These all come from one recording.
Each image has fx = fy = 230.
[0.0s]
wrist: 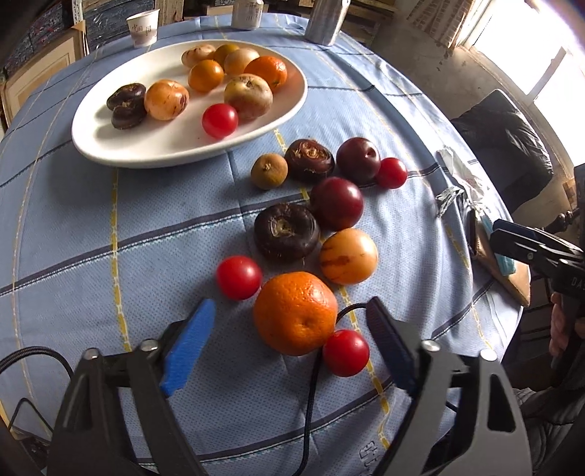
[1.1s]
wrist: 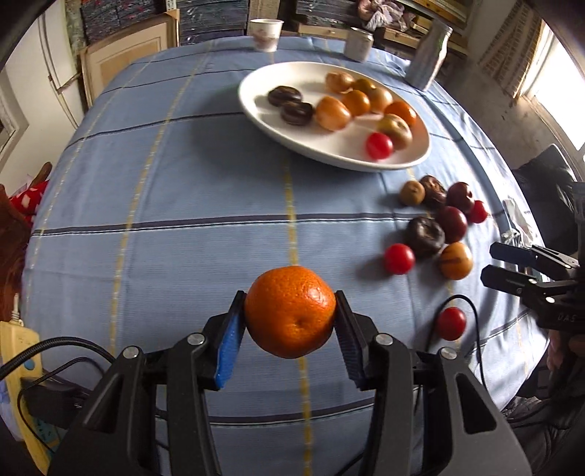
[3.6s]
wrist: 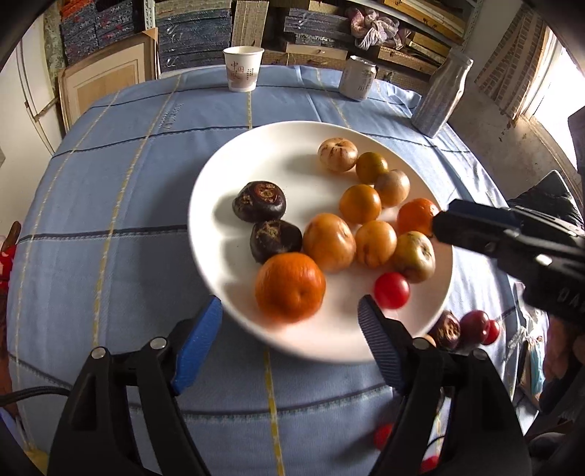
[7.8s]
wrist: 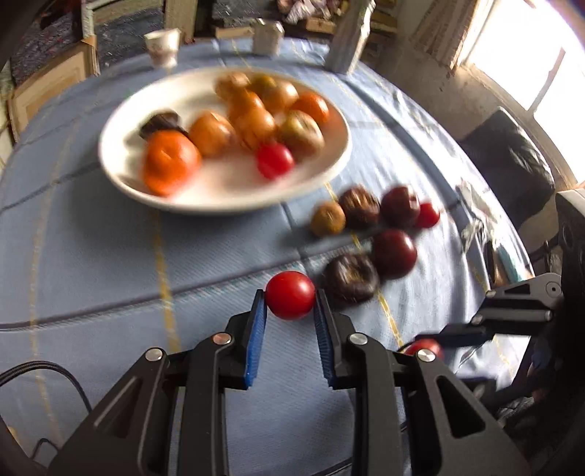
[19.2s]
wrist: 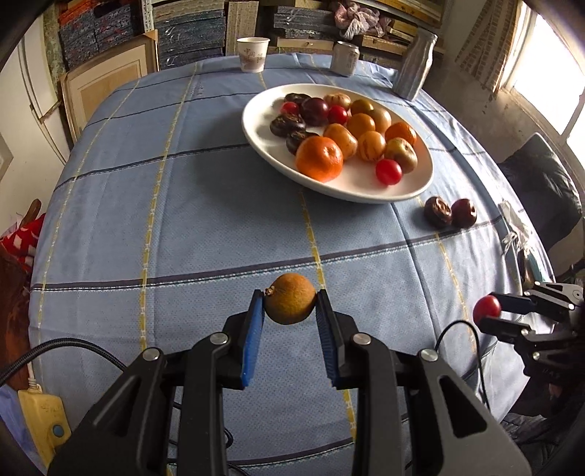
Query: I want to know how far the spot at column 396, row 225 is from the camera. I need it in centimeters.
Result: ~22.7 cm
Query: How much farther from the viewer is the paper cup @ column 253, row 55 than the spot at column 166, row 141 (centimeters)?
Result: ~10.3 cm
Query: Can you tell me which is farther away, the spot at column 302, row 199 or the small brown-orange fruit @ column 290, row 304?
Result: The spot at column 302, row 199
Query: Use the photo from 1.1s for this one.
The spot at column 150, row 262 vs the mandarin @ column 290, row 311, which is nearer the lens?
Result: The mandarin @ column 290, row 311
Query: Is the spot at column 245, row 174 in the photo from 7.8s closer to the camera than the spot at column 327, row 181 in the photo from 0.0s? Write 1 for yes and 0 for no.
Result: 0
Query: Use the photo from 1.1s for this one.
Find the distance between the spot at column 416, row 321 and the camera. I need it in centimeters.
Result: ~16.8 cm
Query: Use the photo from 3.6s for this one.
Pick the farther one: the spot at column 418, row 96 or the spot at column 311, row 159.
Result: The spot at column 418, row 96
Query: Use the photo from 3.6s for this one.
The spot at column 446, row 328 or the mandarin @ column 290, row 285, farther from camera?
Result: The spot at column 446, row 328
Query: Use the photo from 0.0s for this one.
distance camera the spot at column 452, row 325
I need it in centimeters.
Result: ~16.1 cm
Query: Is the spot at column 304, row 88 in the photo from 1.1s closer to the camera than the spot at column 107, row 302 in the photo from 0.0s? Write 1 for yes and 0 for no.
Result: 0
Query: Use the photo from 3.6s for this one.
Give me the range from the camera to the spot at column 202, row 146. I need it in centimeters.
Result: ~25.3 cm
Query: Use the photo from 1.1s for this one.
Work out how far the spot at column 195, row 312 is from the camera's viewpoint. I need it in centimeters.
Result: ~15.4 cm
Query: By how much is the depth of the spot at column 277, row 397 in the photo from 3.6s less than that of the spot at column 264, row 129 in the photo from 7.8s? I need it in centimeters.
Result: 3.8 cm
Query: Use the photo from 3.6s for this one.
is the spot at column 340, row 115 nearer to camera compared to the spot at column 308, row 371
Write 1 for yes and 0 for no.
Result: 0
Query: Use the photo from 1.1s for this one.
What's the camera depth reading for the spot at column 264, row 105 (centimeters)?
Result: ~24.7 cm
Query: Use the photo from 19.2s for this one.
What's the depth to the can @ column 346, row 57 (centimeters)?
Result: ~39.4 cm
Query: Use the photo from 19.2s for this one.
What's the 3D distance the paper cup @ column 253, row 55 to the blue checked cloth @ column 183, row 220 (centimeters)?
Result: ~41.5 cm
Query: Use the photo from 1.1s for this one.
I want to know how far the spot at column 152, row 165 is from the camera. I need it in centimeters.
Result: ~20.8 cm
